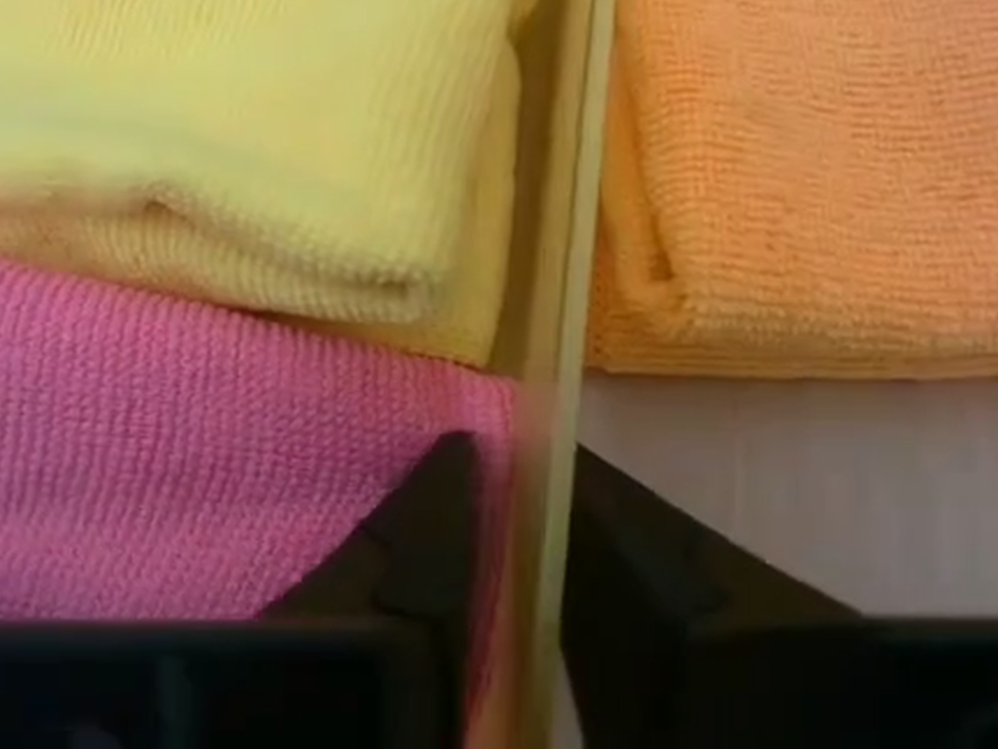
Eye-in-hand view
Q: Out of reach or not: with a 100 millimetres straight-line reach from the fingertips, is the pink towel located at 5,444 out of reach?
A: No
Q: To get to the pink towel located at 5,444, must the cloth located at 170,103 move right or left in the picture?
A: Left
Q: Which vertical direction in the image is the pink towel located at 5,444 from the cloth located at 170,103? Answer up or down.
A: Down
